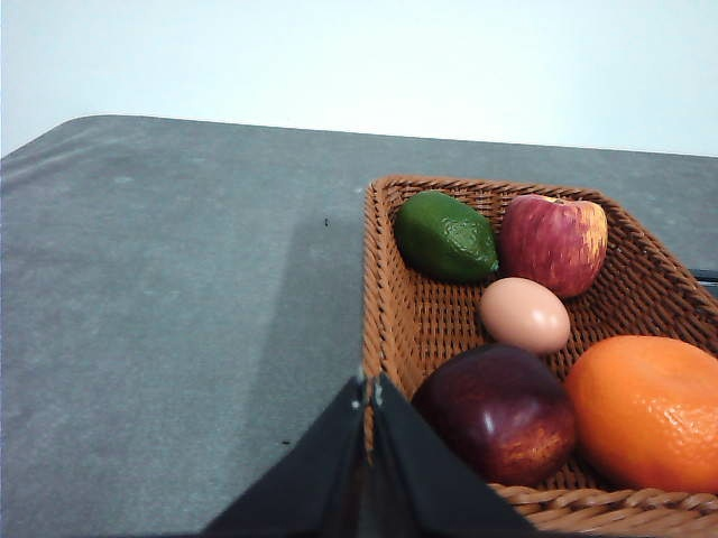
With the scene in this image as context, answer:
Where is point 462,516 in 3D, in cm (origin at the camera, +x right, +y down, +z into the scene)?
(1.3, 3.5, 7.2)

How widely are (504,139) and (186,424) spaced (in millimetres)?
594

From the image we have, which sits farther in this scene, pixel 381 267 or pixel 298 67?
pixel 298 67

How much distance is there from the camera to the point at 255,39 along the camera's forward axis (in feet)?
2.085

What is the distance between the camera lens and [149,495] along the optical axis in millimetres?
227

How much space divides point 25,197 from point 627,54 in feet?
2.308

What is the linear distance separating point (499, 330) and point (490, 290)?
27mm

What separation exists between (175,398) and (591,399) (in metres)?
0.209

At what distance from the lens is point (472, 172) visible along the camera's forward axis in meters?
0.612

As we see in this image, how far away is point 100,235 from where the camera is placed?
41.3 cm

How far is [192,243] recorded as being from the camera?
0.415m

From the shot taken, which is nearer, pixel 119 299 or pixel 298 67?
pixel 119 299

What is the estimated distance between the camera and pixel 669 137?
0.723 m

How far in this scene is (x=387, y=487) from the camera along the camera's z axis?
94mm

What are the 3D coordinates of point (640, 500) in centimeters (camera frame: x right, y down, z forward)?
(9.0, 7.8, 17.2)

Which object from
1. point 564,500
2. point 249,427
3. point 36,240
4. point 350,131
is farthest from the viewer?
point 350,131

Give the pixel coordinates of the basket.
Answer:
(395, 304)

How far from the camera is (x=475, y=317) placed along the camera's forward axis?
0.346 meters
